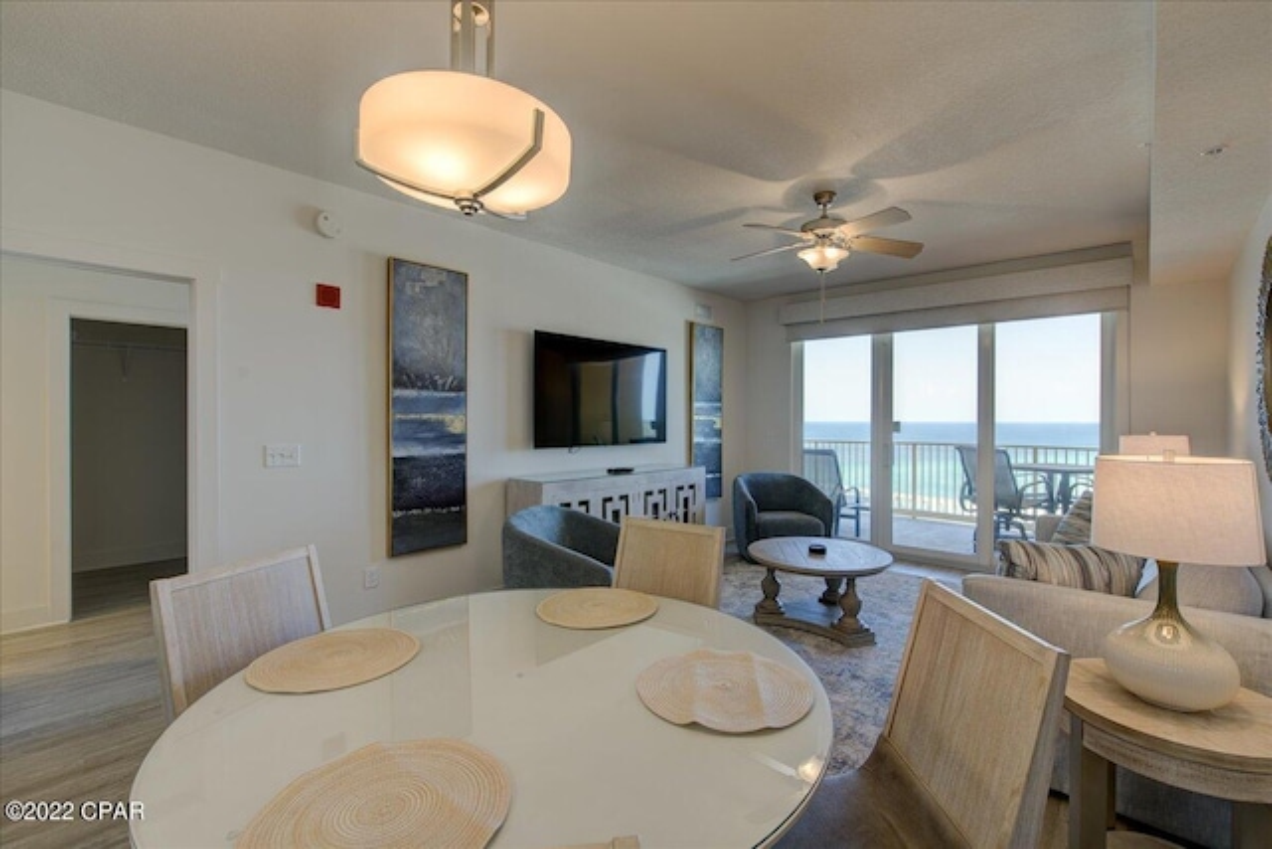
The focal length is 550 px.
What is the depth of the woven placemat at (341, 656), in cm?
127.0
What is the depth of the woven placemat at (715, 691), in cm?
114.2
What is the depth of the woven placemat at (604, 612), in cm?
165.4
